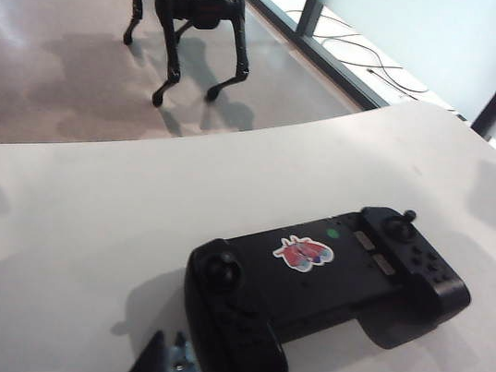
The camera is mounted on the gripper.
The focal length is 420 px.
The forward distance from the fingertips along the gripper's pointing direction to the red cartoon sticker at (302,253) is 21.8 cm.
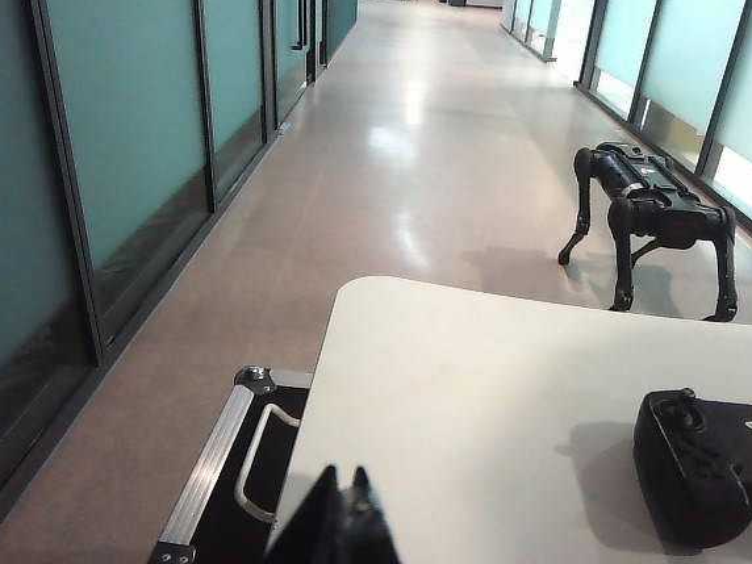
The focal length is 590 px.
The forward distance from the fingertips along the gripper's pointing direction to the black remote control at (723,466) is 19.6 cm.
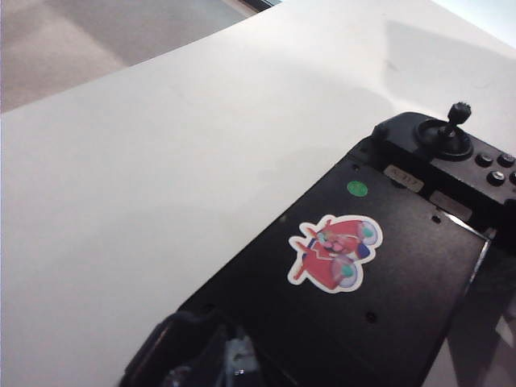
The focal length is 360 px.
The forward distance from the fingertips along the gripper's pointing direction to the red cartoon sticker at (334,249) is 6.3 cm.
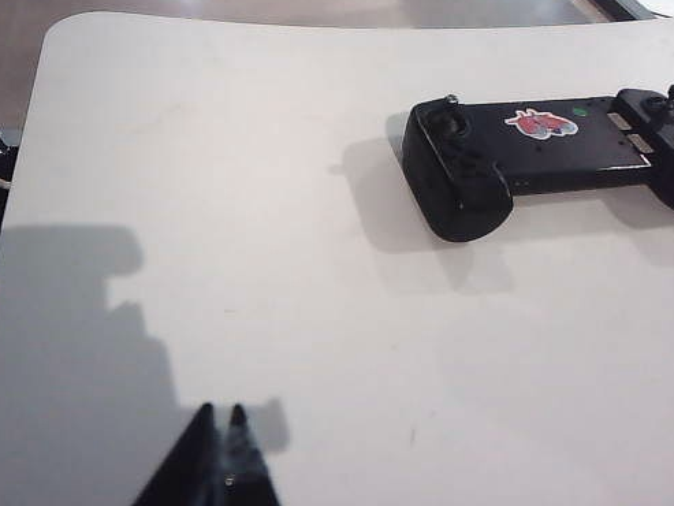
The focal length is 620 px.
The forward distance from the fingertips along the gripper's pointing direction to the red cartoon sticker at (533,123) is 34.5 cm.
